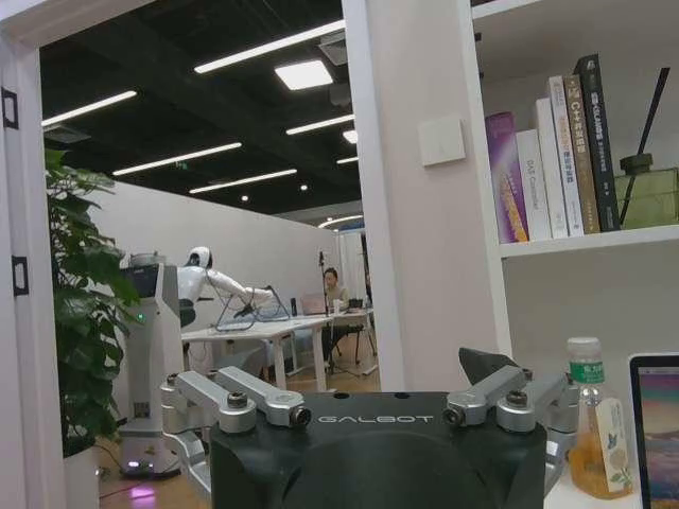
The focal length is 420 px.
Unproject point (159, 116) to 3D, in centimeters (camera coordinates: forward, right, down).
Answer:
(616.4, -263.1, -212.4)

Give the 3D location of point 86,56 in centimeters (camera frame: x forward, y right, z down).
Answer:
(467.8, -282.1, -228.3)

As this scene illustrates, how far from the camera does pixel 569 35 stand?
0.65 meters

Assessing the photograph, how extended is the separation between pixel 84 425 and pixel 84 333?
403 millimetres

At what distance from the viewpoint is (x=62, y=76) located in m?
4.96

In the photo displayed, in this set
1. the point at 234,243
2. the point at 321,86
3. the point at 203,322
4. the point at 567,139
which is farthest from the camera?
the point at 321,86

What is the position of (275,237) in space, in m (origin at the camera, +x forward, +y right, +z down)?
(6.019, -0.897, -0.324)

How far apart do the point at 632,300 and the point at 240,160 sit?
6900 millimetres

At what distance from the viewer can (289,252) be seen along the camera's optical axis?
6.25m

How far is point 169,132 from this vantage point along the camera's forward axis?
22.163 feet

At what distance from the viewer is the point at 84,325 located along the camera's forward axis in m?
1.79

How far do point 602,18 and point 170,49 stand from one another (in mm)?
4884

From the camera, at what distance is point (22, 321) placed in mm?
1303

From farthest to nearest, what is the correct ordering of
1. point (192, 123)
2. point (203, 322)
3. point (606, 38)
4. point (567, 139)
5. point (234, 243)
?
point (192, 123) > point (234, 243) > point (203, 322) > point (606, 38) > point (567, 139)

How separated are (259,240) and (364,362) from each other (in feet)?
6.98

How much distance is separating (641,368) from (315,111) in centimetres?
617.1

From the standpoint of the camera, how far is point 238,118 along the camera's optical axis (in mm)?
5668

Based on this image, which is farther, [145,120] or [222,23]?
[145,120]

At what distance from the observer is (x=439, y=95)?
0.85m

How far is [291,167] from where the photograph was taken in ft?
22.48

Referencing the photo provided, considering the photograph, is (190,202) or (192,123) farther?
(192,123)

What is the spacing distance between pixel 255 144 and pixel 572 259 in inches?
248.52

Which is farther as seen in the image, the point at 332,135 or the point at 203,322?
the point at 332,135
